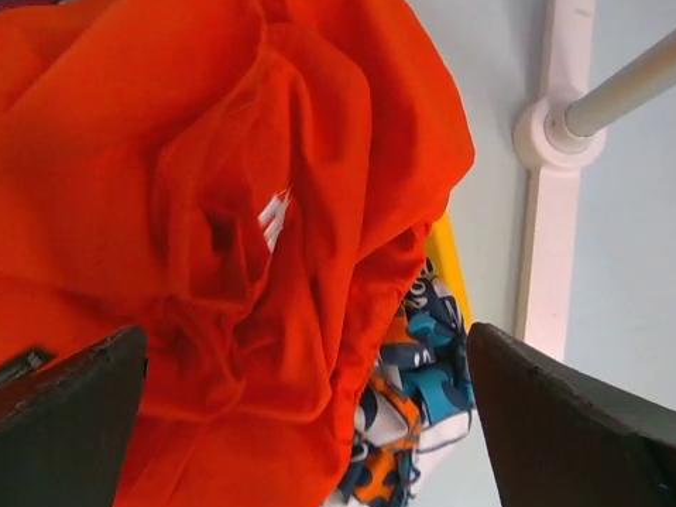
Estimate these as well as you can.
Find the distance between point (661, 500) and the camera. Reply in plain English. Point (661, 500) sits 6.8 centimeters from the camera.
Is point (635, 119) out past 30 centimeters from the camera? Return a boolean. True
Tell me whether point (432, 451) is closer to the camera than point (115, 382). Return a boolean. False
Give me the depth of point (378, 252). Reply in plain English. Relative to the camera, point (378, 252) sits at a depth of 27.4 centimeters.
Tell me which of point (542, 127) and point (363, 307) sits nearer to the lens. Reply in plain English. The nearer to the camera, of point (542, 127) and point (363, 307), is point (363, 307).
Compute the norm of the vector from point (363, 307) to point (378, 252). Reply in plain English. distance from point (363, 307) to point (378, 252) is roughly 2.9 centimeters
